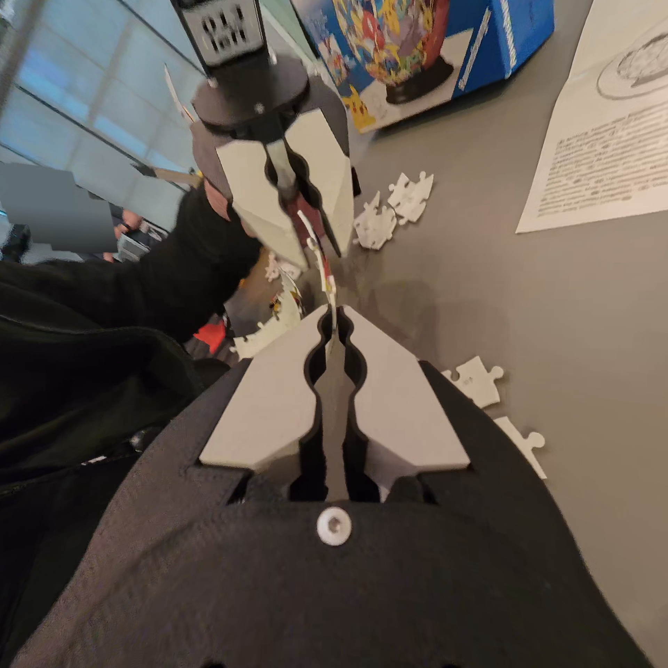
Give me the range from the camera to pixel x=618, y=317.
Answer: Roughly 0.111 metres from the viewpoint.
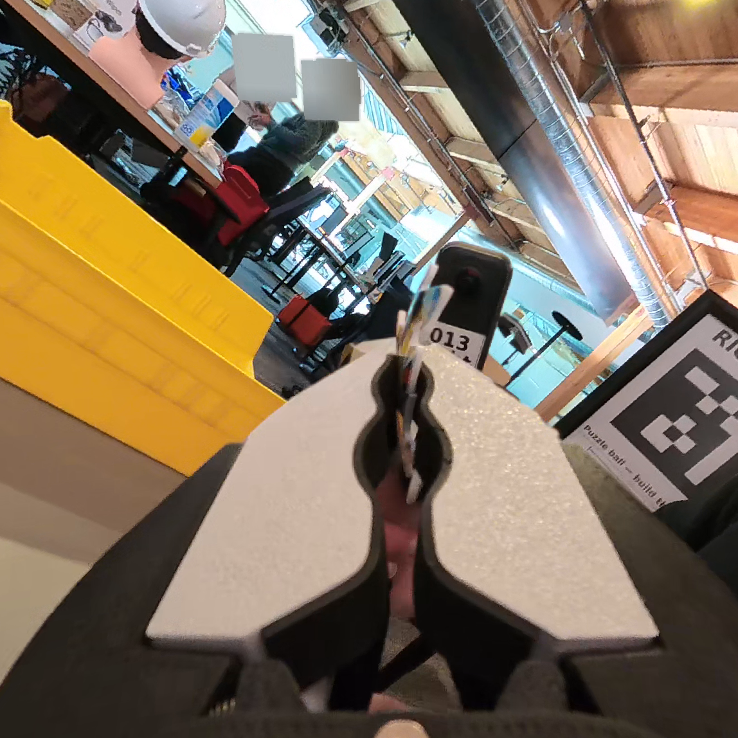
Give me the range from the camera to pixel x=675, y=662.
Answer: Roughly 0.056 metres from the viewpoint.
